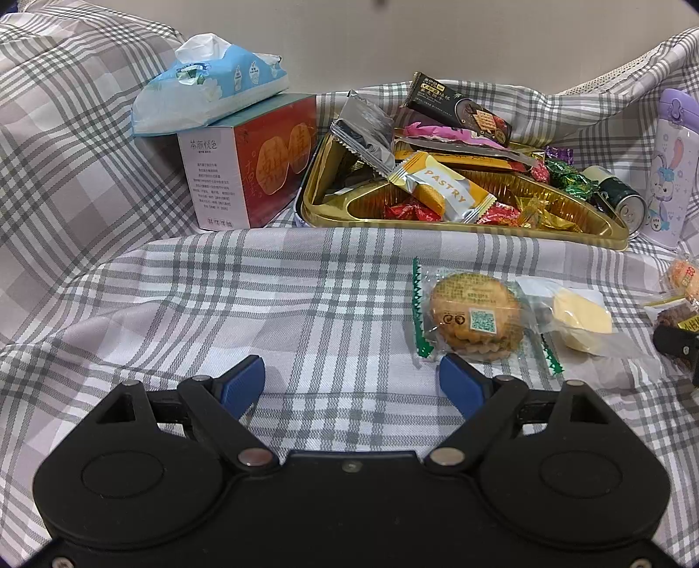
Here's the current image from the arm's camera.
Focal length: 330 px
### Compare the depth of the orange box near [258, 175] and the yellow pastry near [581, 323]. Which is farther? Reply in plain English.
The orange box is more distant.

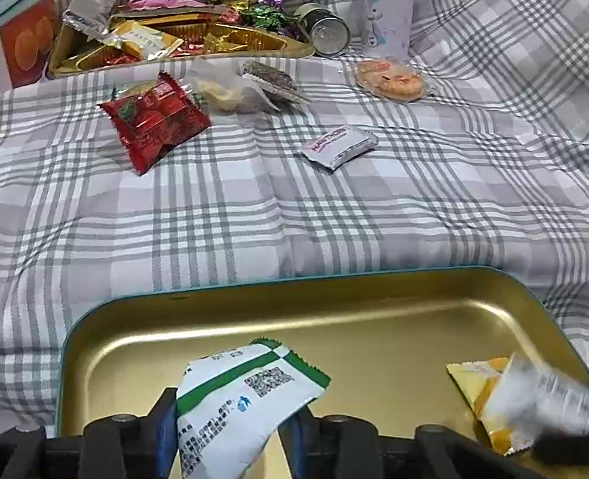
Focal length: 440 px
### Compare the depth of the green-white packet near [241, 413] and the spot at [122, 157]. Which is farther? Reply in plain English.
The spot at [122, 157] is more distant.

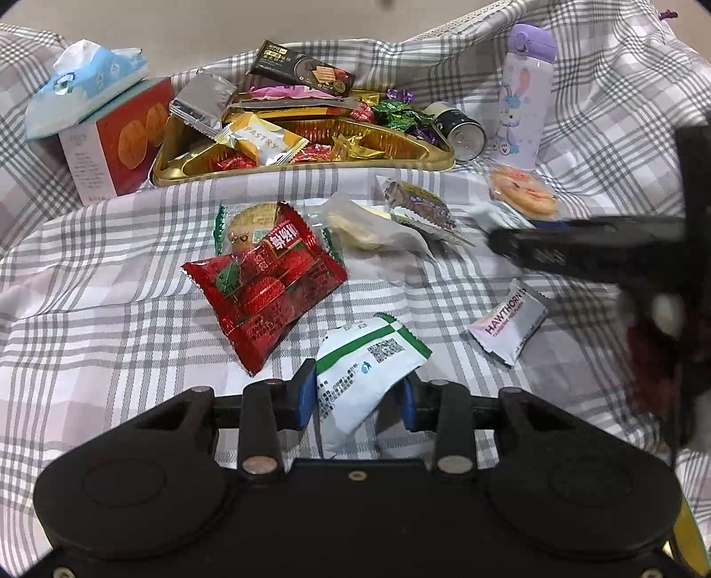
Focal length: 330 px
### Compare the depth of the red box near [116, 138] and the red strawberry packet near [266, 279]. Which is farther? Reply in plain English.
The red box is more distant.

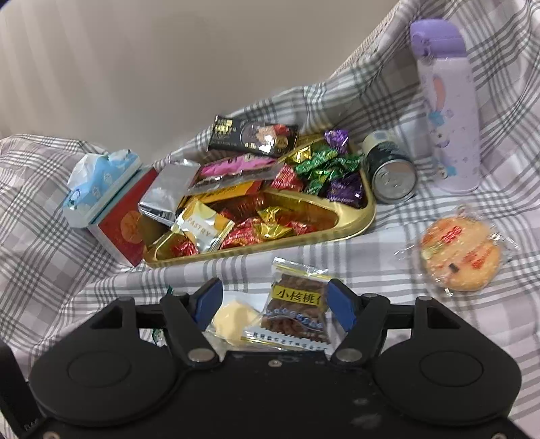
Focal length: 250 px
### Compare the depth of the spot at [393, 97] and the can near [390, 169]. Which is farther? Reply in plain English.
The spot at [393, 97] is more distant.

